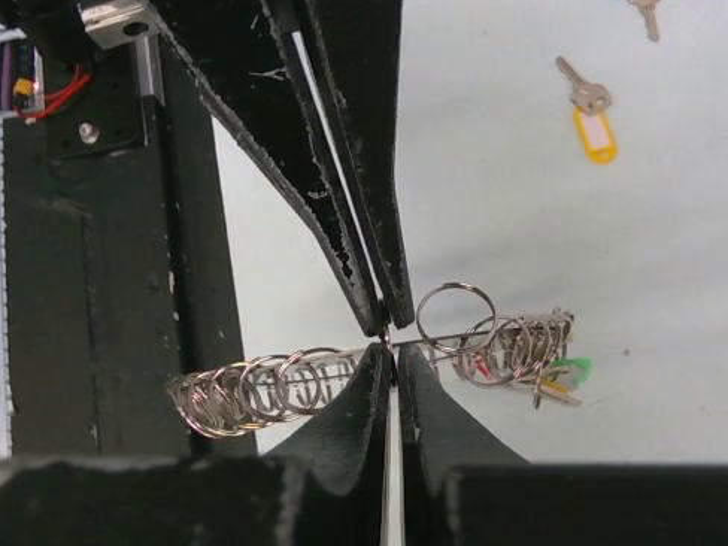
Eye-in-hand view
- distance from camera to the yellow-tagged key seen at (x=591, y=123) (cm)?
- approximately 41 centimetres
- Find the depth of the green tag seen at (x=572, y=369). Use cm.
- approximately 37 centimetres
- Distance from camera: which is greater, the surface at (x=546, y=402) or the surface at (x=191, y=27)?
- the surface at (x=546, y=402)
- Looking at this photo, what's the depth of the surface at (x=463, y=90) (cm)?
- approximately 43 centimetres
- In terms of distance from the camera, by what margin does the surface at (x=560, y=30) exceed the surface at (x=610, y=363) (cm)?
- approximately 7 centimetres
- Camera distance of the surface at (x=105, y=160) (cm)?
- approximately 44 centimetres
